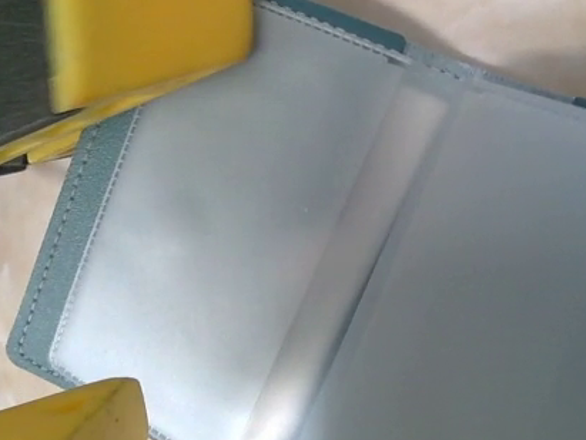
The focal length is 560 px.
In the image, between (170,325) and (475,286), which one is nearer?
(475,286)

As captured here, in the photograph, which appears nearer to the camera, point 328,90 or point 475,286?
point 475,286

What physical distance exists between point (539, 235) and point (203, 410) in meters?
0.079

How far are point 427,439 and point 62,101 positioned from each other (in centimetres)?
8.0

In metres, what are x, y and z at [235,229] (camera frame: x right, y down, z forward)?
(-0.012, 0.002, 0.117)

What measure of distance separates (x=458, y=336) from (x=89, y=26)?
0.251 feet

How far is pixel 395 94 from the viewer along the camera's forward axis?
10.3 centimetres

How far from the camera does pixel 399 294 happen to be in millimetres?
97

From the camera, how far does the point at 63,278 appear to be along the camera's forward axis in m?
0.136

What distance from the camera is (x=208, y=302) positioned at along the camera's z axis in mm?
120

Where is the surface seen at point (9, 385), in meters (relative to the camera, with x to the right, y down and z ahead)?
(-0.098, 0.057, 0.204)

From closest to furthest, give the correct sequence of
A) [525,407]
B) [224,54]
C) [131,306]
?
[525,407], [224,54], [131,306]

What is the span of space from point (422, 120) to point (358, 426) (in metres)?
0.056

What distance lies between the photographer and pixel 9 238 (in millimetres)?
207

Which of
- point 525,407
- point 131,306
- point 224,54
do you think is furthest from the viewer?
point 131,306

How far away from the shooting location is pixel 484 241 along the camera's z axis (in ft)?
0.289

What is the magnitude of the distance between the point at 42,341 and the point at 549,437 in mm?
113

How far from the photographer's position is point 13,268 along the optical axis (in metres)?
0.205

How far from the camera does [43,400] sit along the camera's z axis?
0.086 m

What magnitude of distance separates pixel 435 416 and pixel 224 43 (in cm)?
7.6

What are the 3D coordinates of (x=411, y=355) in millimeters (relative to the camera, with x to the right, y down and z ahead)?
(20, 23, 95)

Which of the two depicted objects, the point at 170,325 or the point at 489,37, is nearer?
the point at 489,37

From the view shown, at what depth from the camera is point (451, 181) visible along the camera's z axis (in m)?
0.092
